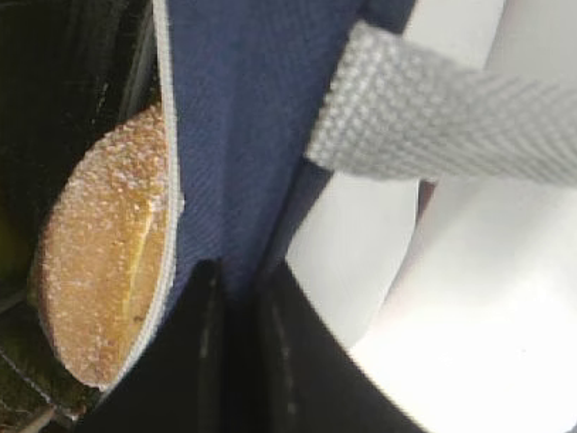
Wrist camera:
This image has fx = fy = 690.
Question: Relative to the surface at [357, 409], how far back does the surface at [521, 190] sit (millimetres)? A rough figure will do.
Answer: Relative to the camera, the surface at [521, 190] is deeper than the surface at [357, 409] by 185 mm.

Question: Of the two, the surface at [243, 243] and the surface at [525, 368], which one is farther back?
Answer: Checking the surface at [243, 243] against the surface at [525, 368], the farther from the camera turns out to be the surface at [525, 368].

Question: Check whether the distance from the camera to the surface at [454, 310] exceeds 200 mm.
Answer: yes

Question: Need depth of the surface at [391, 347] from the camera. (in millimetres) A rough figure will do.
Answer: The image puts the surface at [391, 347] at a depth of 300 mm.

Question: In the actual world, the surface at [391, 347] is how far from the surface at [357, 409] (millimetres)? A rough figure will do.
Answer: The segment joining the surface at [391, 347] and the surface at [357, 409] has a length of 229 mm.

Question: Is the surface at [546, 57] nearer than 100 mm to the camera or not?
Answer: no

